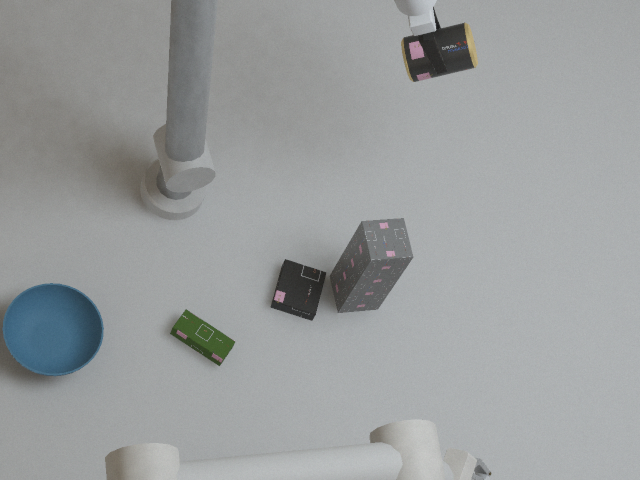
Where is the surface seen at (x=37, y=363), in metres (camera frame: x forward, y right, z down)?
(2.424, -0.450, 0.197)

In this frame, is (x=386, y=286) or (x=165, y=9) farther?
(x=165, y=9)

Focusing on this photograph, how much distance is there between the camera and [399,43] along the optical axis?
2898 millimetres

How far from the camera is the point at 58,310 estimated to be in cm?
247.3

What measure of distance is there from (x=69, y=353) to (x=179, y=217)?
313mm

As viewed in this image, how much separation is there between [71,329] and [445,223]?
0.707 m

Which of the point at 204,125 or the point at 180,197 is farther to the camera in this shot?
the point at 180,197

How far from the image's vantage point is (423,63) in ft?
7.934

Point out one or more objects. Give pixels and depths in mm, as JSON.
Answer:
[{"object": "box", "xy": [371, 265], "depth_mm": 2445}]

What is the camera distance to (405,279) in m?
2.669

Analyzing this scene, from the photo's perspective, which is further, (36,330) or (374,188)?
(374,188)

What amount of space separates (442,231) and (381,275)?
279 millimetres

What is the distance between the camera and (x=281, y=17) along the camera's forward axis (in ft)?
9.374

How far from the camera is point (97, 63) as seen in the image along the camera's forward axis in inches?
106.81

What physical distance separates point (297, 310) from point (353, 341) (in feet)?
0.366

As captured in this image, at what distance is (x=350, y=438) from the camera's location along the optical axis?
250.9 cm

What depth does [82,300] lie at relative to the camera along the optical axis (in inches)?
96.94

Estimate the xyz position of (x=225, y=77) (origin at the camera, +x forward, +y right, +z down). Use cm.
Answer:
(276.6, -17.2, -29.5)
